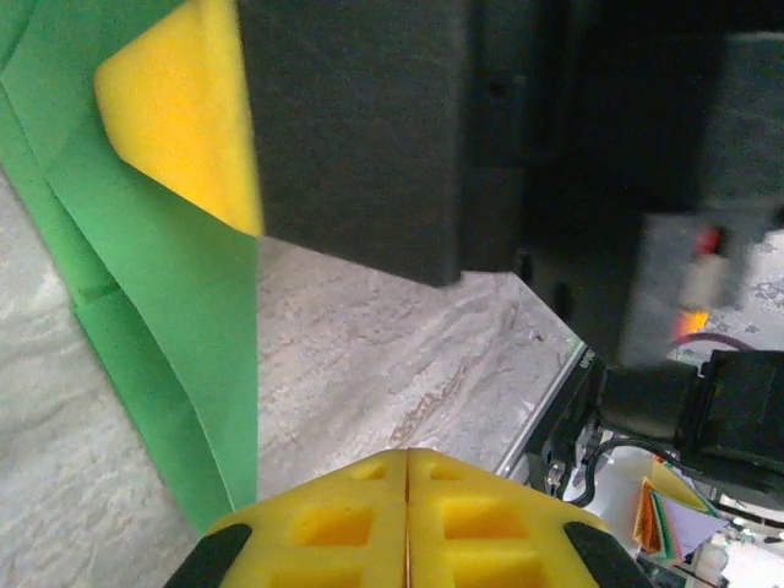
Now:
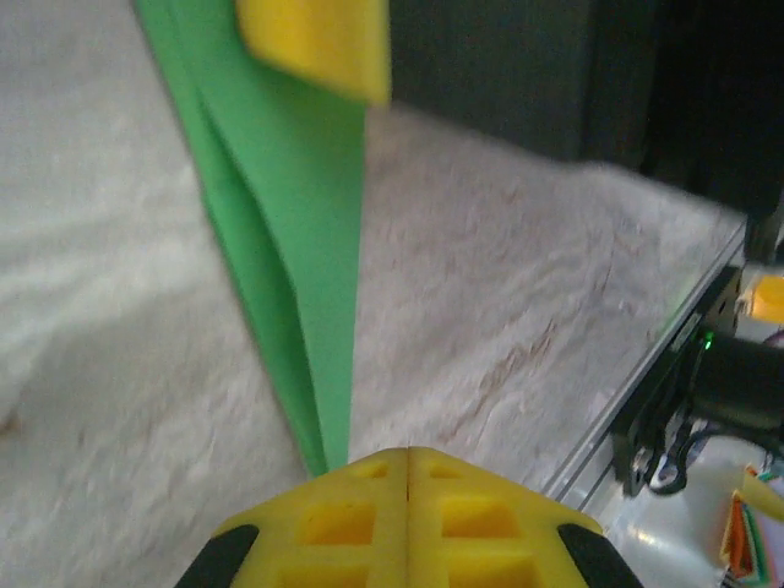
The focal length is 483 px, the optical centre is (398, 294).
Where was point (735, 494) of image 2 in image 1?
[645, 481]
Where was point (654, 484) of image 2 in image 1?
[566, 497]
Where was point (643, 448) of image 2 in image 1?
[556, 464]
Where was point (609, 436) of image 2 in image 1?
[524, 456]
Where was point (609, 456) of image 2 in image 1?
[525, 474]
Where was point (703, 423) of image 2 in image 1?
[609, 434]
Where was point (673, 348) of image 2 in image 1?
[583, 364]
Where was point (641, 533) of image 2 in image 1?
hidden
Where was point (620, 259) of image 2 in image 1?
[527, 294]
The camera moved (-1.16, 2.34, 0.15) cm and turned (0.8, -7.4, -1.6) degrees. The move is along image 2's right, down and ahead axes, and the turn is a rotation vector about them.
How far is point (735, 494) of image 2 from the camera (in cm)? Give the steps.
In image 1: (645, 481)
Lens distortion: small
With the camera's turn undone = (645, 481) rotated by (-0.8, 7.4, 1.6) degrees = (725, 512)
Parallax in y = 512 - 494 = 18 px
Pixels from centre = 512 - 294 = 218 px
Depth = (focal length * move down - pixels from centre * move ahead) / parallax = (483 * 2.34 - 218 * 0.15) / 18 = (1130.22 - 32.7) / 18 = 1097.52 / 18 = 61.0 cm
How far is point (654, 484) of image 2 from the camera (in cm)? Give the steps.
In image 1: (566, 497)
Lens distortion: small
With the camera's turn undone = (566, 497) rotated by (-0.8, 7.4, 1.6) degrees = (635, 522)
Parallax in y = 522 - 484 = 38 px
Pixels from centre = 522 - 294 = 228 px
Depth = (focal length * move down - pixels from centre * move ahead) / parallax = (483 * 2.34 - 228 * 0.15) / 38 = (1130.22 - 34.2) / 38 = 1096.02 / 38 = 28.8 cm
